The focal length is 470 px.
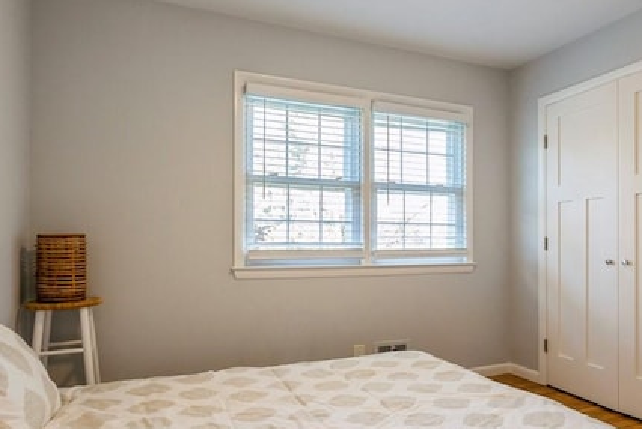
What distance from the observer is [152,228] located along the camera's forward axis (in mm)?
2815

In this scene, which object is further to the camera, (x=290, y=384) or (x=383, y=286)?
(x=383, y=286)

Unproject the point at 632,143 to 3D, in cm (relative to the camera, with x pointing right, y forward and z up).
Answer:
(189, 271, 43)

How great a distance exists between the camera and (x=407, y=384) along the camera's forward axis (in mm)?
1972

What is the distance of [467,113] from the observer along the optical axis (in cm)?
359

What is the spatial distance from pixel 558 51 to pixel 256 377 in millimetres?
2991

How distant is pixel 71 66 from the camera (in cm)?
275

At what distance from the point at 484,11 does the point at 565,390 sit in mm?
2613

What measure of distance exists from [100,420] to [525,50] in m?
3.40

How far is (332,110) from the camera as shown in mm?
3235

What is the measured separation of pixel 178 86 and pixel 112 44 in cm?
39

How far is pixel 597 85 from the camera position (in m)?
2.96

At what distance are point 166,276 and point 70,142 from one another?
2.87ft

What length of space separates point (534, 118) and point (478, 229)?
37.0 inches

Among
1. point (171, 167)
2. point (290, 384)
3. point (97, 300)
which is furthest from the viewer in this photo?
point (171, 167)

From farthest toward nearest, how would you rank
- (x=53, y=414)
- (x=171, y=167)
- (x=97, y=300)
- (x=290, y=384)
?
(x=171, y=167), (x=97, y=300), (x=290, y=384), (x=53, y=414)

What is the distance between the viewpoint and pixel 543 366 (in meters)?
3.32

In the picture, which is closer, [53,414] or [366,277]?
[53,414]

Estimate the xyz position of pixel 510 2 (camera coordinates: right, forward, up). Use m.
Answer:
(1.11, 2.72, 1.23)

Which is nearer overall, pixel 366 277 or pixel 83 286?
pixel 83 286

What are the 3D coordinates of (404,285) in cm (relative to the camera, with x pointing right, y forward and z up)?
(61, 333, -51)

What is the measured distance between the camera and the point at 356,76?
330cm

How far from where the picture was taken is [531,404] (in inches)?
63.1
